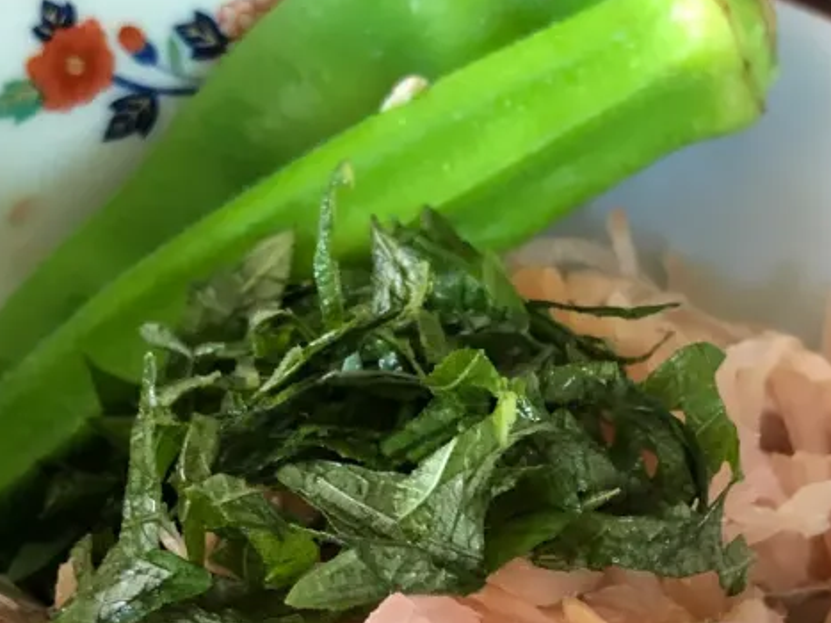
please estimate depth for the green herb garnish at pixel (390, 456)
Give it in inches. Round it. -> 7
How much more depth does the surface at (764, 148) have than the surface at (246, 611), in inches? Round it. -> 2
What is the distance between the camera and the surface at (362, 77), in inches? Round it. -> 8
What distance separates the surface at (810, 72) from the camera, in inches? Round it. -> 8
